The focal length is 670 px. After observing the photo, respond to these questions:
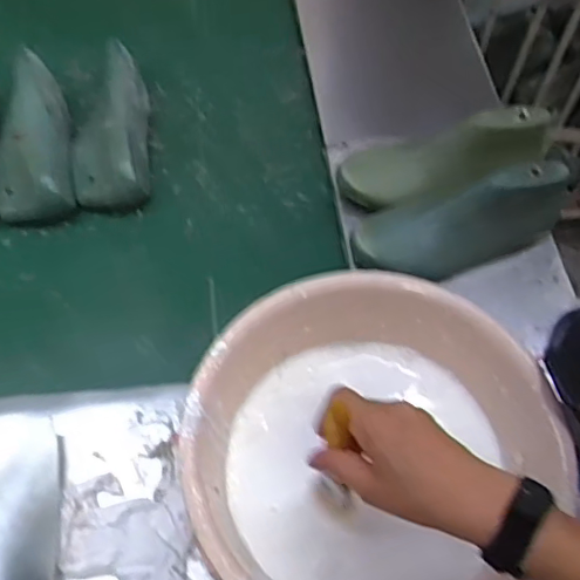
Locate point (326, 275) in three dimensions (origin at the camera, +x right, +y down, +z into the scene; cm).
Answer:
(3.3, -1.3, 60.6)

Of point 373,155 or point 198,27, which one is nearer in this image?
point 373,155

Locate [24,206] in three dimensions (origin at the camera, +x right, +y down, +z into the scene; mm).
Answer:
(-319, -100, 809)

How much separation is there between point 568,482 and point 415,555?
0.138 m

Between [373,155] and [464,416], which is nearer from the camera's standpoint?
[464,416]

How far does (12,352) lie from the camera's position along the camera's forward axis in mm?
741

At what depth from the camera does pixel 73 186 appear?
2.684 feet

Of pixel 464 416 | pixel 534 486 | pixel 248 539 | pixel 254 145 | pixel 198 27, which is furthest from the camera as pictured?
pixel 198 27

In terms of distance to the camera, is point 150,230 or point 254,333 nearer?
point 254,333

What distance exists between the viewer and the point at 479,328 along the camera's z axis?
1.957ft

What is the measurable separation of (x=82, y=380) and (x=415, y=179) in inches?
16.96

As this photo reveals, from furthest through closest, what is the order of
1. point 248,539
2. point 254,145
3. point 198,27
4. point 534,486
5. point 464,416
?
point 198,27 > point 254,145 > point 464,416 > point 248,539 > point 534,486

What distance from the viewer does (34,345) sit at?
747 millimetres

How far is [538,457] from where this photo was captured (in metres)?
0.571

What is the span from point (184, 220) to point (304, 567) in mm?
439

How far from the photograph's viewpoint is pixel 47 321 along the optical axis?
0.761 metres

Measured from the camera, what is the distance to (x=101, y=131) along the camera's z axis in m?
0.826

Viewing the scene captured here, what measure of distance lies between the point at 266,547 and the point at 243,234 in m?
0.377

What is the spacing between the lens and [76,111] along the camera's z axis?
36.38 inches

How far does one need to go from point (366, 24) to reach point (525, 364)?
1149mm

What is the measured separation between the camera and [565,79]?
43.88 inches

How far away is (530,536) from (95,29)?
0.919 meters

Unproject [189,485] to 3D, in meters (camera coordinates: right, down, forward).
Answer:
(-0.078, 0.152, 0.520)
